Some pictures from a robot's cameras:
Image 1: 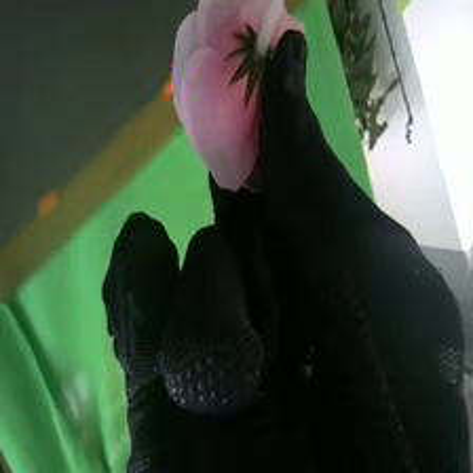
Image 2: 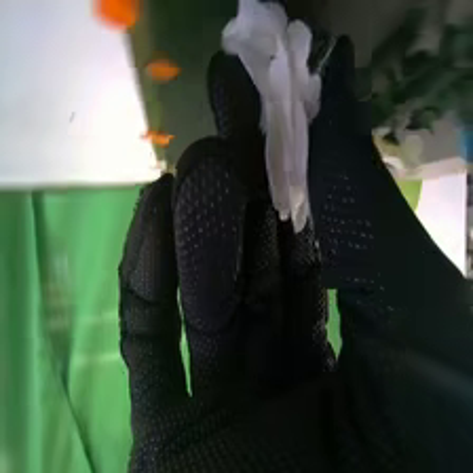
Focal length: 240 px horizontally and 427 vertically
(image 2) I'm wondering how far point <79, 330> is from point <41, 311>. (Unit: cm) The distance is about 15.9 centimeters.
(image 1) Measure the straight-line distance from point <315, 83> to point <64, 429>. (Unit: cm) 153.9 centimeters
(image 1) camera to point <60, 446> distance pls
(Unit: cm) Estimated at 112.0 centimeters.
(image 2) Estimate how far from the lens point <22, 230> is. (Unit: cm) 103.8 centimeters or so.
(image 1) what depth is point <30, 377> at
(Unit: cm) That's 109.3 centimeters.
